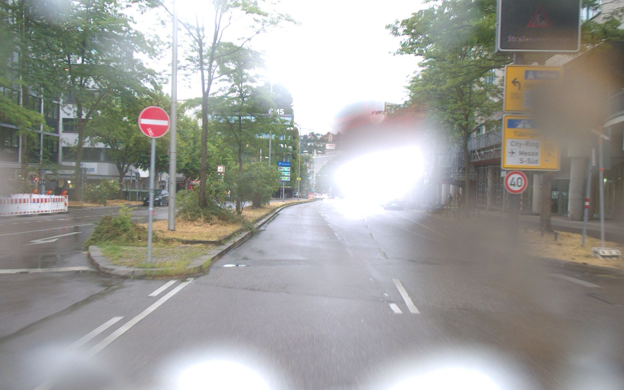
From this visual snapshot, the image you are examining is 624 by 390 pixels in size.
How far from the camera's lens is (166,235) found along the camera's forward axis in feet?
55.9

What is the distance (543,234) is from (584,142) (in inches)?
683

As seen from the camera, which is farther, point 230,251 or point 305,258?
point 230,251

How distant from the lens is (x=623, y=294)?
8.85m

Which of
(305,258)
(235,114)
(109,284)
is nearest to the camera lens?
(109,284)

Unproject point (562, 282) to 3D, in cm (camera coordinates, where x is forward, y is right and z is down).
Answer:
(994, 456, 151)

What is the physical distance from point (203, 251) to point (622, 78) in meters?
30.9

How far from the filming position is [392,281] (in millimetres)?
10111

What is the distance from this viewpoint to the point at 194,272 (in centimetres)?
1062

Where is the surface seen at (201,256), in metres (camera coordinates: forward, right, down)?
(12.61, -2.55, 1.35)

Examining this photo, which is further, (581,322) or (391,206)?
(391,206)

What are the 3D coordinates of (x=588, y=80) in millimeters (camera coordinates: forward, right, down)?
(32508, 16497, -6509)

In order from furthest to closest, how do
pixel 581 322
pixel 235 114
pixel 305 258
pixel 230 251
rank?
pixel 235 114, pixel 230 251, pixel 305 258, pixel 581 322

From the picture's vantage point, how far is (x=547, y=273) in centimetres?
1106

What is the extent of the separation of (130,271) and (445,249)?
9407mm

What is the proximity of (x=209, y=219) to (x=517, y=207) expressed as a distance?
3358cm

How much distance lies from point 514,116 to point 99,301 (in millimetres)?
11308

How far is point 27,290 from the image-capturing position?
895 centimetres

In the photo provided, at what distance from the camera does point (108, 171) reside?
221 ft

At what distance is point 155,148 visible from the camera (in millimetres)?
55744

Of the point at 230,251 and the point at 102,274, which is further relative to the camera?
the point at 230,251

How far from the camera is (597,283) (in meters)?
9.87

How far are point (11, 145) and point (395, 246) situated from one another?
135 feet
